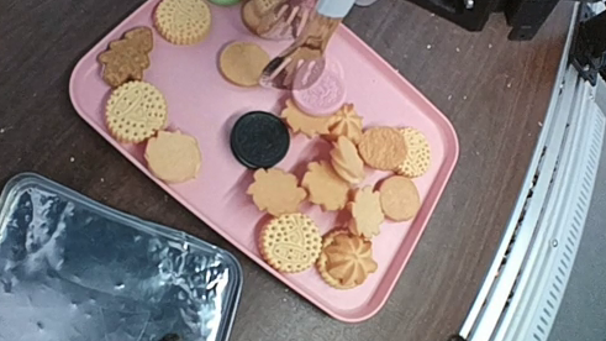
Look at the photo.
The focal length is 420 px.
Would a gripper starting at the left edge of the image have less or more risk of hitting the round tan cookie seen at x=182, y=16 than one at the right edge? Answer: More.
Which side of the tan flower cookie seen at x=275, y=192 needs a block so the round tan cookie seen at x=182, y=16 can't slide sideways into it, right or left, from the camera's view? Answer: Left.
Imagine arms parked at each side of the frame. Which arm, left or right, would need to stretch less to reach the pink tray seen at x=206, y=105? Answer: Left.
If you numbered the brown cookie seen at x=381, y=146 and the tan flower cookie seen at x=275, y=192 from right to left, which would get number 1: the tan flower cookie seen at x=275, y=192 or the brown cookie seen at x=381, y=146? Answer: The brown cookie.
